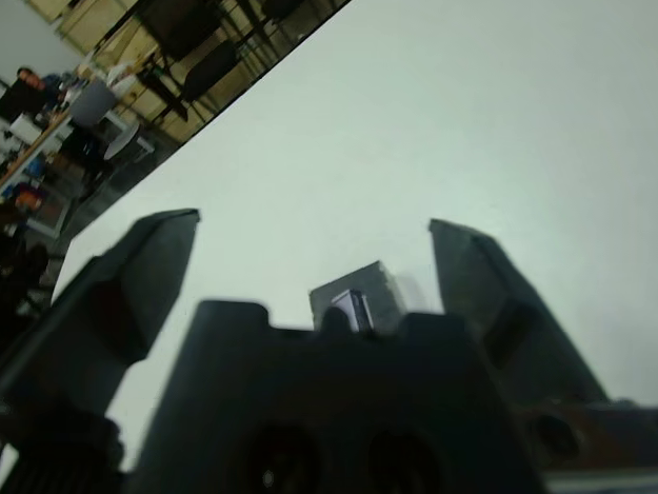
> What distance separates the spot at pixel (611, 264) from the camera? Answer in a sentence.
It's roughly 15.7 cm from the lens.
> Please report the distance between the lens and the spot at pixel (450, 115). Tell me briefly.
Looks like 26.2 cm.
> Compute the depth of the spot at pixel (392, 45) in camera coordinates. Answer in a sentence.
It's roughly 36.4 cm from the lens.
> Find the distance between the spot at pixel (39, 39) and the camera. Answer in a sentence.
It's 240.9 cm away.
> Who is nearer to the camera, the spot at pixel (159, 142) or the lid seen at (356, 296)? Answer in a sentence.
That's the lid seen at (356, 296).
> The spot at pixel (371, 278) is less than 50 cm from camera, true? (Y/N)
Y
